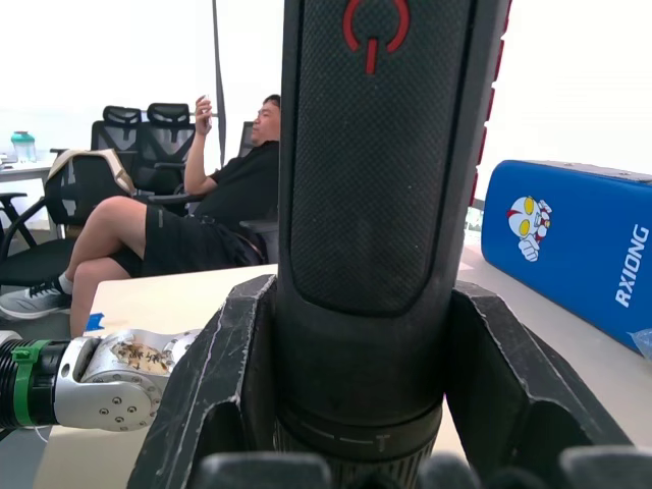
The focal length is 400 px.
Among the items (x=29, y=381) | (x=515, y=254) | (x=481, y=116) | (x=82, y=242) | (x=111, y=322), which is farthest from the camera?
(x=82, y=242)

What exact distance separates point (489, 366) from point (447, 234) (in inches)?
0.87

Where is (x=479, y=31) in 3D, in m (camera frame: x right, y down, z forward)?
(0.021, -0.029, 0.056)

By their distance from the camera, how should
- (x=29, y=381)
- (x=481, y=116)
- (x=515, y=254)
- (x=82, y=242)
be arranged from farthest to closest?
(x=82, y=242)
(x=515, y=254)
(x=29, y=381)
(x=481, y=116)

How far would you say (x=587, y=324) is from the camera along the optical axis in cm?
51.2

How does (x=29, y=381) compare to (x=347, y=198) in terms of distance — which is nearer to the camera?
(x=347, y=198)

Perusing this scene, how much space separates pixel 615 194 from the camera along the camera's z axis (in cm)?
48.4

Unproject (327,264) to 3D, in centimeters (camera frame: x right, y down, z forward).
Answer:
(0.0, 0.4, 6.4)

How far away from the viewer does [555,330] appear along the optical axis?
1.630 ft

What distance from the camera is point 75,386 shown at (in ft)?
0.825

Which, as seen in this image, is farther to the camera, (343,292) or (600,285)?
(600,285)

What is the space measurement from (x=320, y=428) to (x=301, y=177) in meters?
0.046

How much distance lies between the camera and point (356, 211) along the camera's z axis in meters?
0.061

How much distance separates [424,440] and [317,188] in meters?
0.054

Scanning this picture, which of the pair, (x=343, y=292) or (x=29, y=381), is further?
(x=29, y=381)

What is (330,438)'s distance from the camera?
7.4 centimetres

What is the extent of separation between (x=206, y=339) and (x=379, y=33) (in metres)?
0.053

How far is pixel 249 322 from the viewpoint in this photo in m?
0.067

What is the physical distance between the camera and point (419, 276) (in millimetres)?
64

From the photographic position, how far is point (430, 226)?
0.062 meters

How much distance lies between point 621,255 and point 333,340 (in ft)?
1.733

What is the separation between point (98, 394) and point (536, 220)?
58.9 centimetres

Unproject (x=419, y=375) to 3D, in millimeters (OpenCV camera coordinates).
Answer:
(17, 24, 72)
